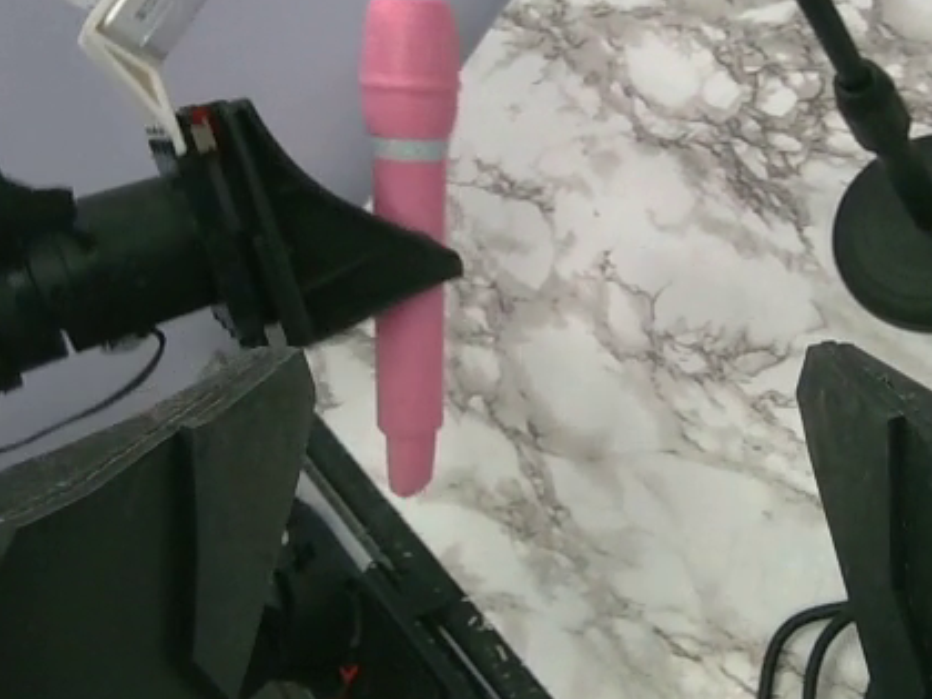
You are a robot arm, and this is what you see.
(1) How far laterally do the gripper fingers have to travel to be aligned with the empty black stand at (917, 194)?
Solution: 16.4cm right
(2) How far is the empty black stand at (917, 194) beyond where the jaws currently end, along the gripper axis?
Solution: approximately 20.7cm
